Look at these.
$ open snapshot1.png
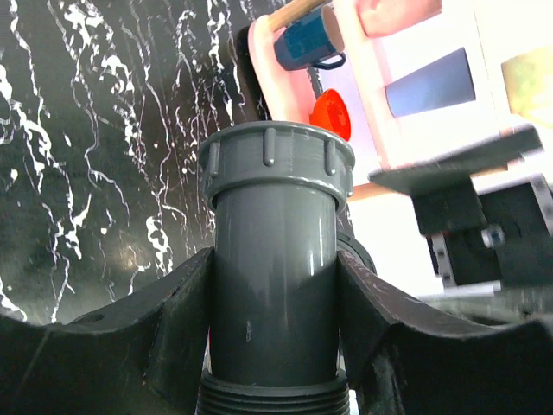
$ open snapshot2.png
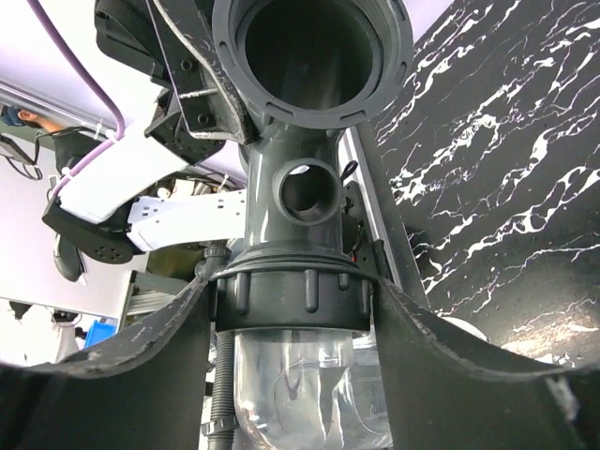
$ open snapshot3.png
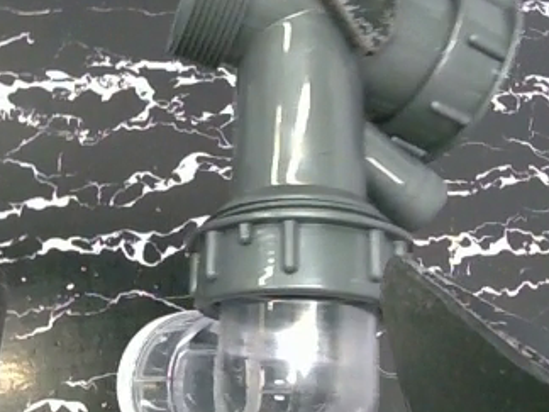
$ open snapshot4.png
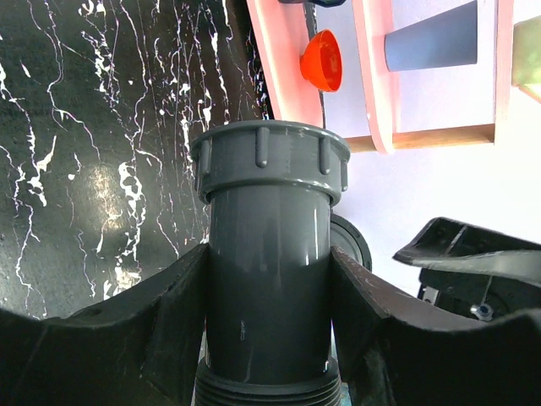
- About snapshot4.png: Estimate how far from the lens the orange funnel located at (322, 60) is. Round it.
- around 63 cm
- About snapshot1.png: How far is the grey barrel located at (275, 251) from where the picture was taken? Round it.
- around 12 cm
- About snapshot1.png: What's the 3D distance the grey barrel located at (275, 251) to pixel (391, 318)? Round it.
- around 5 cm
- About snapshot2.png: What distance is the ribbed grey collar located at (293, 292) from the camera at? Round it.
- around 12 cm
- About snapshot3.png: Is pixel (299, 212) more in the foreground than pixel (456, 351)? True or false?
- false
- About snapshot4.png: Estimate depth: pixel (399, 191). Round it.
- around 83 cm
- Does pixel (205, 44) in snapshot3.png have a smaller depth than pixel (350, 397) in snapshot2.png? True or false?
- false
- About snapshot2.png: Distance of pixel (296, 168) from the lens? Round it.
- around 15 cm
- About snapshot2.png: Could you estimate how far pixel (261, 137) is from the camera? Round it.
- around 16 cm
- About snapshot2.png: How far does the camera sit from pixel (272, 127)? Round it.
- around 15 cm
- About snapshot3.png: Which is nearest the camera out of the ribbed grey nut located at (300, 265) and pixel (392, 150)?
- the ribbed grey nut located at (300, 265)
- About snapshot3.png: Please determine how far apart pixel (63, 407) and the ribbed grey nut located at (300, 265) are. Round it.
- around 26 cm
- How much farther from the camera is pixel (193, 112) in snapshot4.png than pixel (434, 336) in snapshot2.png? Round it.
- 36 cm
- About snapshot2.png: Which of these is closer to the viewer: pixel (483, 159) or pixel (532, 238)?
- pixel (532, 238)
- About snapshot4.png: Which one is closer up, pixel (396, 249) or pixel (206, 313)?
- pixel (206, 313)
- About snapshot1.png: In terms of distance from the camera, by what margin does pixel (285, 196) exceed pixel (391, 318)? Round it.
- around 5 cm
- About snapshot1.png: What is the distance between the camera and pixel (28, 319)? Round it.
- around 28 cm
